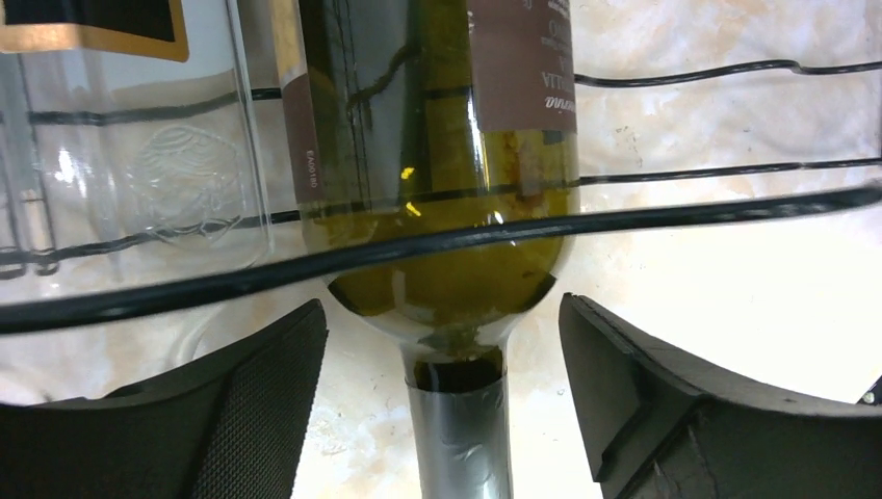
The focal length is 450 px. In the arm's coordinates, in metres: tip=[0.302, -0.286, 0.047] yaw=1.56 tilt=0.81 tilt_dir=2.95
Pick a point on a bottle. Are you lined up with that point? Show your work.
Bottle: at (430, 88)
Where the gripper would land if lowered vertically: (448, 307)
Gap right in the image ≈ -0.014 m
Gap up in the image ≈ 0.056 m
Image right, in the arm's axes = (cos(yaw), sin(yaw)) = (cos(1.56), sin(1.56)) = (0.011, 1.000)
Image up, in the arm's axes = (-sin(yaw), cos(yaw)) = (-1.000, 0.011)
Move = gap right · image right + gap up · image up = -0.014 · (0.011, 1.000) + 0.056 · (-1.000, 0.011) = (-0.056, -0.013) m
Goal = tip + move = (0.302, -0.286) + (-0.056, -0.013) = (0.246, -0.299) m
Distance to move = √((-0.056)² + (-0.013)²) = 0.057 m
Lined up (within 0.02 m)? 0.057 ≥ 0.02, so no
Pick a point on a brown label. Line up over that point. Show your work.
Brown label: at (522, 35)
Where the gripper would land if lowered vertically: (448, 307)
Gap right in the image ≈ 0.004 m
Gap up in the image ≈ 0.067 m
Image right, in the arm's axes = (cos(yaw), sin(yaw)) = (cos(1.56), sin(1.56)) = (0.011, 1.000)
Image up, in the arm's axes = (-sin(yaw), cos(yaw)) = (-1.000, 0.011)
Move = gap right · image right + gap up · image up = 0.004 · (0.011, 1.000) + 0.067 · (-1.000, 0.011) = (-0.067, 0.005) m
Goal = tip + move = (0.302, -0.286) + (-0.067, 0.005) = (0.235, -0.281) m
Distance to move = √((-0.067)² + 0.005²) = 0.067 m
Already lined up (within 0.02 m)? 0.067 ≥ 0.02, so no
